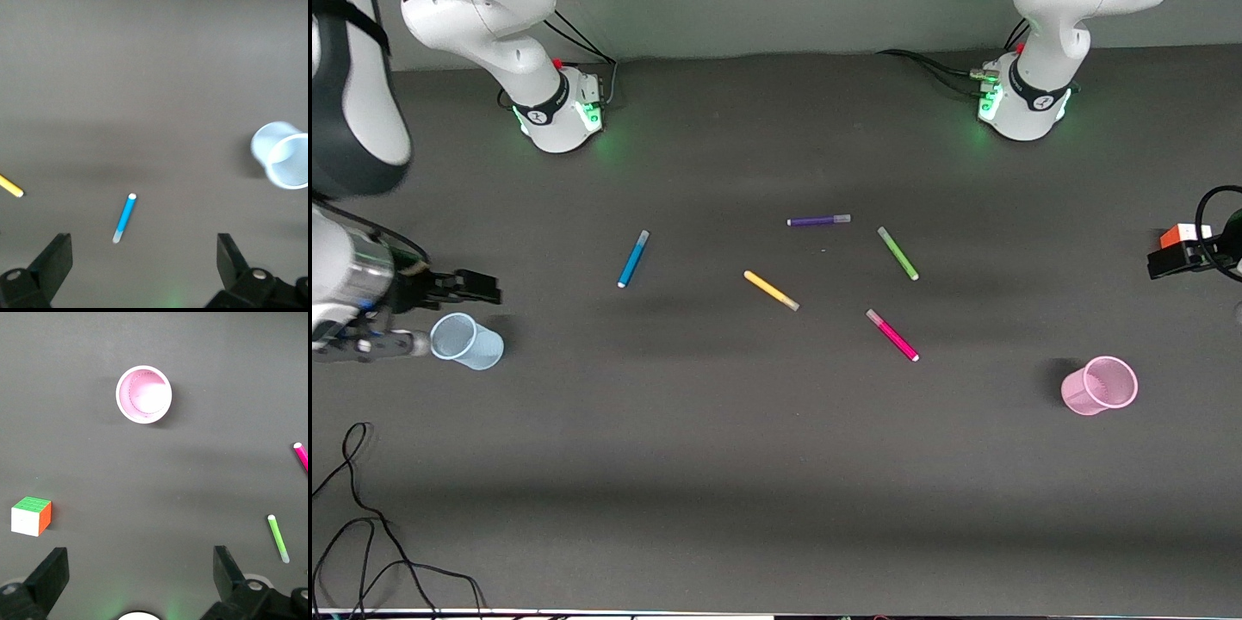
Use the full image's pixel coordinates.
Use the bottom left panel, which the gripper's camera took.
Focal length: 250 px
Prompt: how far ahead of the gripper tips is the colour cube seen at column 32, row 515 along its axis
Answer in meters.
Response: Looks like 0.356 meters.

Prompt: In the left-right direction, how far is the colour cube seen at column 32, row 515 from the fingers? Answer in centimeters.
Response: Roughly 25.6 centimeters to the left.

